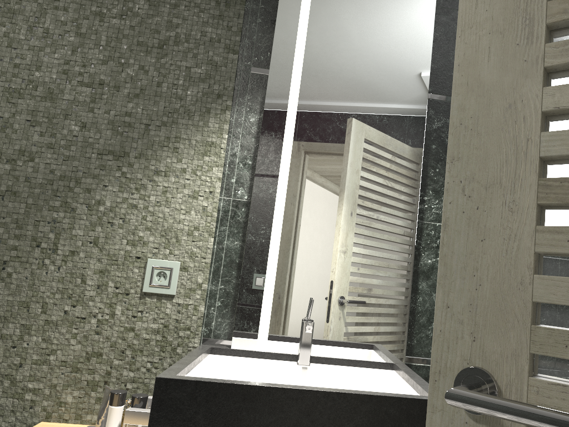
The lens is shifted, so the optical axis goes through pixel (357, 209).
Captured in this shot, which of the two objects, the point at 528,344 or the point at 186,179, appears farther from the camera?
the point at 186,179

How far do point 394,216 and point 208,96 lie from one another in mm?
916

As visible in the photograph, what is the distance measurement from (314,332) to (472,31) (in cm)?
140

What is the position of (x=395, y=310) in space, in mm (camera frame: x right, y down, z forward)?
(154, 402, 1940)

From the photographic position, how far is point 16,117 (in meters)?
1.91

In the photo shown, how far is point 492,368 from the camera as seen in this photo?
2.15 ft

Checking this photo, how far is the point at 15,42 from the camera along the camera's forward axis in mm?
1943

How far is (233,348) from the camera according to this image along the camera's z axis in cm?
185

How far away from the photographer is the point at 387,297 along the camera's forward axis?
6.38 feet

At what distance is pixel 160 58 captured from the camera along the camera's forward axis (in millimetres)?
2007

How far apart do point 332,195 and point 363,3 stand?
2.81 feet

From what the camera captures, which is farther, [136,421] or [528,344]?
[136,421]

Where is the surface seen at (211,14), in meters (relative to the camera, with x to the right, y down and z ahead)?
(-0.62, -0.83, 2.06)

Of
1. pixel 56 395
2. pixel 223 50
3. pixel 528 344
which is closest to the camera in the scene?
pixel 528 344

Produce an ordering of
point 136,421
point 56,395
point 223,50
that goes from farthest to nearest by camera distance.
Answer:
point 223,50 → point 56,395 → point 136,421

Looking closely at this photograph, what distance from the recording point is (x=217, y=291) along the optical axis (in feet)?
6.28

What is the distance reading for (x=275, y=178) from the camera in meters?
1.95

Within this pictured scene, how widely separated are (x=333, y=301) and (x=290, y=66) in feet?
3.23

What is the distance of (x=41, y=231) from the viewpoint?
6.11 ft

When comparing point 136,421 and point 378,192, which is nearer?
point 136,421

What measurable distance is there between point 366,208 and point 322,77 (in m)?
0.58

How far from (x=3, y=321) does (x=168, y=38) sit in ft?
4.15

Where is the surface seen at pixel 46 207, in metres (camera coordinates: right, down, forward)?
(-1.20, -0.01, 1.88)
